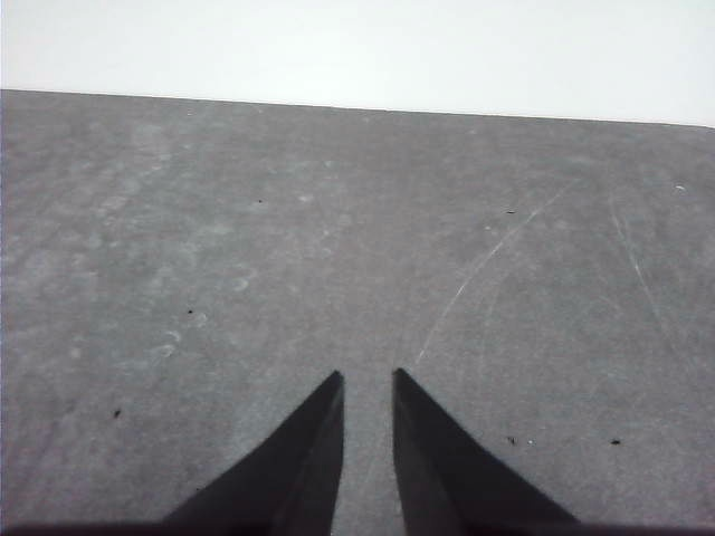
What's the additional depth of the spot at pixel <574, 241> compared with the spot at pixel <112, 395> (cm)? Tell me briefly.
Just about 16.5 centimetres.
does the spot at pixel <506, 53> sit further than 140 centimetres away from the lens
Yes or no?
no
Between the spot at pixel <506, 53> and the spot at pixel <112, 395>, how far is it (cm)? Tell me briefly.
roughly 60.7 centimetres
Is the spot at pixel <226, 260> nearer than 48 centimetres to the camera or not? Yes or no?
yes
